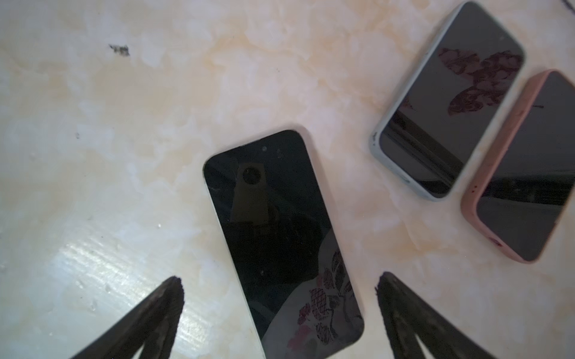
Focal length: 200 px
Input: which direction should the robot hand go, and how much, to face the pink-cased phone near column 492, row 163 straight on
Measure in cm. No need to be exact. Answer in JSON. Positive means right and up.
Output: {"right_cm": 17, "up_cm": 2}
